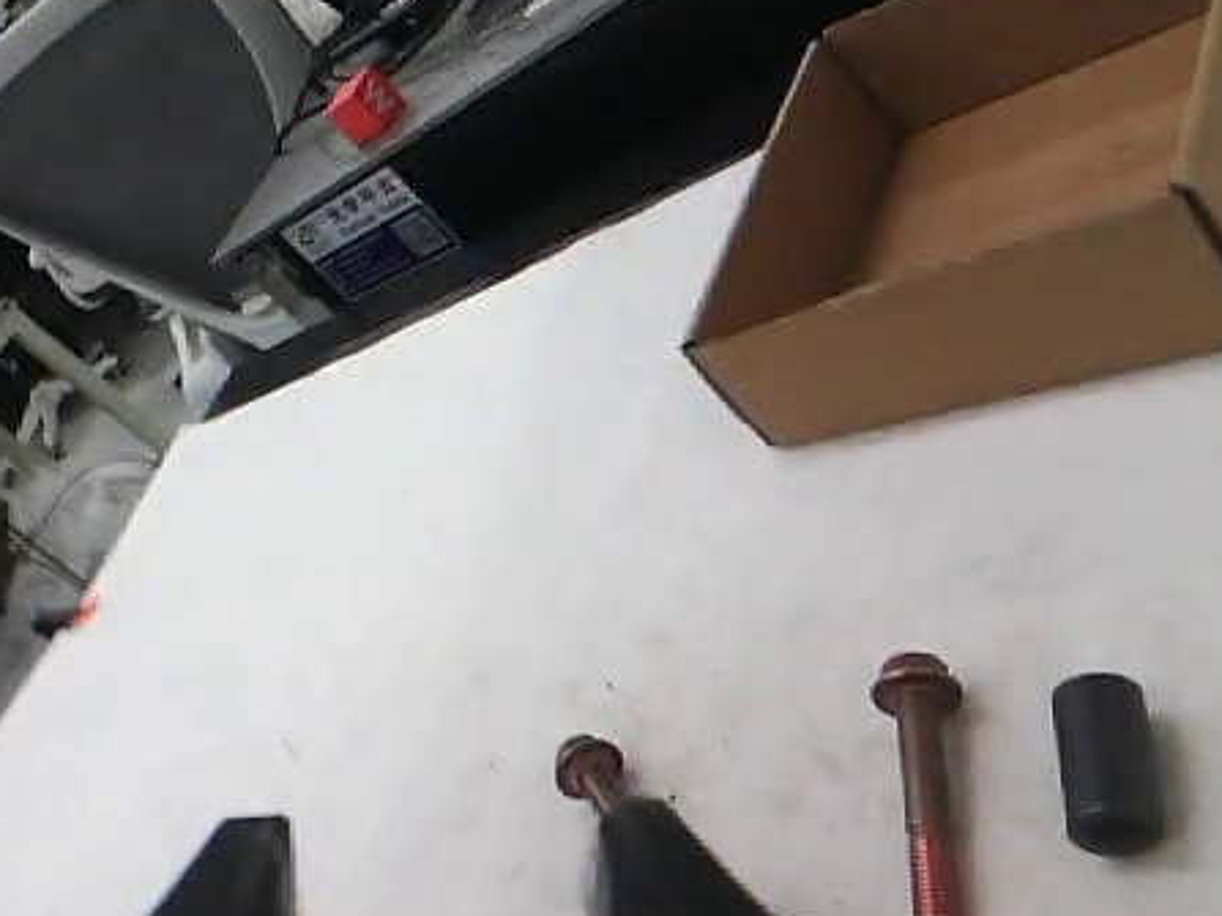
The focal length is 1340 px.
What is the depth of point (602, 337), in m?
0.667
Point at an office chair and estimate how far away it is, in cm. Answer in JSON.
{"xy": [110, 108], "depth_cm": 116.7}
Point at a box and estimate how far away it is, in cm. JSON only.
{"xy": [971, 296], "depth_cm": 37.4}
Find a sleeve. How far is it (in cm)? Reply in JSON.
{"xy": [1105, 761], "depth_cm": 28.1}
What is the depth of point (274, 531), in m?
0.850
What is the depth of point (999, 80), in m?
0.509
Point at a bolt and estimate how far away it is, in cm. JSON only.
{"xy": [919, 805], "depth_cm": 31.5}
